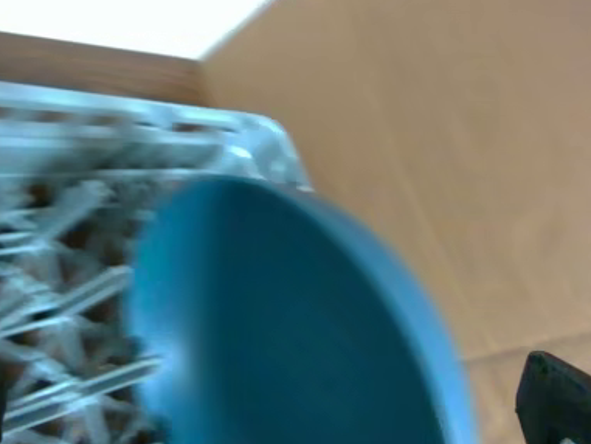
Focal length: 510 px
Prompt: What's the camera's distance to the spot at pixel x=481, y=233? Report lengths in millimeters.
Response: Roughly 445 millimeters

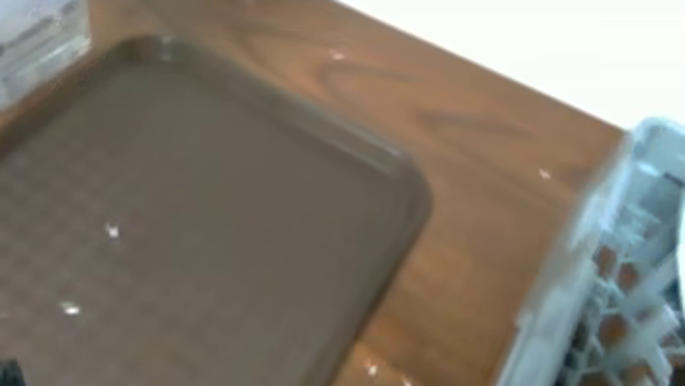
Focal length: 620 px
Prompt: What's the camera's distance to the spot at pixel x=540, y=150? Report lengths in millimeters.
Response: Roughly 558 millimeters

